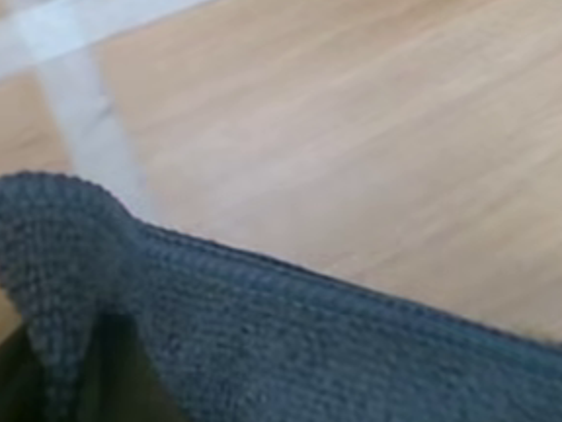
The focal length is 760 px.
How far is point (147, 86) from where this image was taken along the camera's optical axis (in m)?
0.133

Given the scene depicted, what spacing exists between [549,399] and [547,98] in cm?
5.8

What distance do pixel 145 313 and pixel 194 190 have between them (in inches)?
0.93

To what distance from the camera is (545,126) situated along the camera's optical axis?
0.158 m

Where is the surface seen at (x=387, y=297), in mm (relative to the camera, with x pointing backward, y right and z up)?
(-136, 18, -15)

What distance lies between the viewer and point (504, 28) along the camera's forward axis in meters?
0.156

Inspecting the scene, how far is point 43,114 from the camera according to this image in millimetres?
127

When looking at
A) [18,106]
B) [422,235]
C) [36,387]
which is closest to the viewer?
[36,387]

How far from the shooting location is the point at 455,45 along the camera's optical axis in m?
0.153

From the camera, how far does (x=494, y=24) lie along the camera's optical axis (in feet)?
0.511

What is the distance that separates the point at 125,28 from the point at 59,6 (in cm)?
1.2

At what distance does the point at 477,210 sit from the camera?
0.152 m

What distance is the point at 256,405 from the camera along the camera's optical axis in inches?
5.16

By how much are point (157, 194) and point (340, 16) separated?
0.049 meters

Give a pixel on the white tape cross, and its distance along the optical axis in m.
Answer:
(45, 36), 0.128 m

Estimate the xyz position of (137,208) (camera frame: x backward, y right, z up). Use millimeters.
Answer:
(-131, -25, 1)

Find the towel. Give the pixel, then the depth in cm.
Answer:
(401, 395), 13.7 cm

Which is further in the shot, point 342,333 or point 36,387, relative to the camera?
point 342,333

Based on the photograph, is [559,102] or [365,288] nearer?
[365,288]
